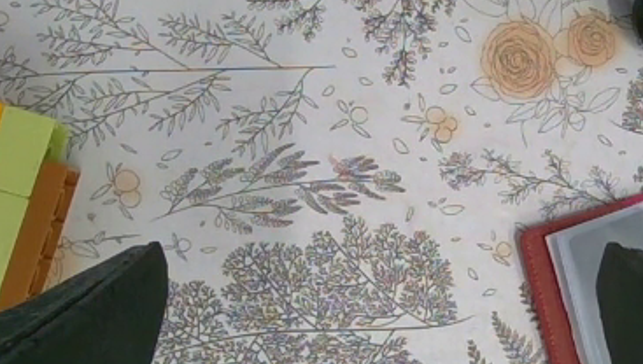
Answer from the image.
Operator: How far does the spot at pixel (589, 212) lie from the point of view of this shot (centimetres)? Roughly is fine.
Robot: Roughly 36 cm
Operator: does the spot at pixel (23, 112) sit further than 20 cm away from the lens
Write 1 for yes and 0 for no.
Robot: 1
Operator: Depth reading at the spot at pixel (570, 247) (centimetres)? Roughly is fine.
Robot: Roughly 35 cm
Operator: Checking: how far is the spot at pixel (97, 209) from my camera right now (centimetres)? Roughly is fine.
Robot: Roughly 33 cm
